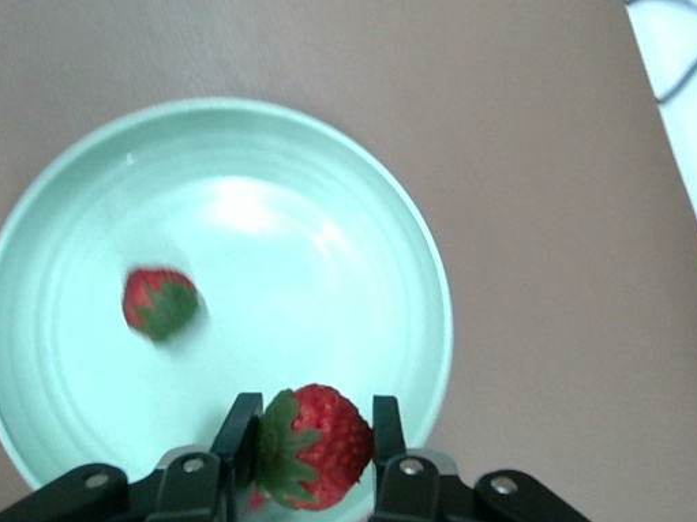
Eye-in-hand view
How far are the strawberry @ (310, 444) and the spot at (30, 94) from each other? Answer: 21.1 centimetres
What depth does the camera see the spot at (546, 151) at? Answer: 27.4 centimetres
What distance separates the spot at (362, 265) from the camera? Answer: 25.5 centimetres
